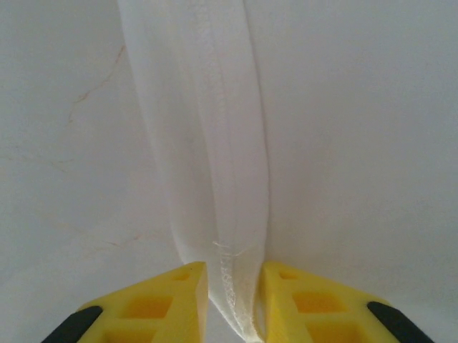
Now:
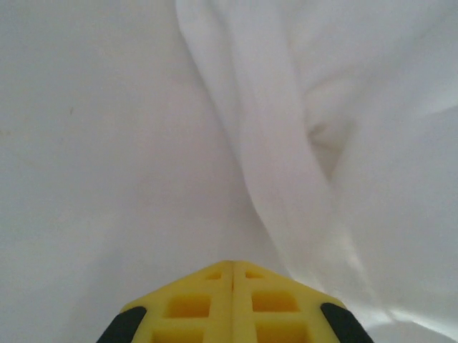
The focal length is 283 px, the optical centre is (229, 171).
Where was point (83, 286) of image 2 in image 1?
out of view
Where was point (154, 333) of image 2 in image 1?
on the gripper
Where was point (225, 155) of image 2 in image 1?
hidden
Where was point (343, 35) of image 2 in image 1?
[159, 204]
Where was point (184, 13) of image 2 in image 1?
[10, 187]
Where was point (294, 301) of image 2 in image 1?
on the gripper
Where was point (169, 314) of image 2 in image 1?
on the gripper
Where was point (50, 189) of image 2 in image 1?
out of view
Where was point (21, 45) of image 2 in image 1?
out of view
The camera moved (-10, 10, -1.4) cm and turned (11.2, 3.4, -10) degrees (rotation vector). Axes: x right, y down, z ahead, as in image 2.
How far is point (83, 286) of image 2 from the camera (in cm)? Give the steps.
In image 1: out of view, so can't triangulate
Estimated depth ≈ 16.0 cm
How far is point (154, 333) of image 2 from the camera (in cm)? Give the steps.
In image 1: it moves with the camera, so can't triangulate
Estimated depth ≈ 5.6 cm
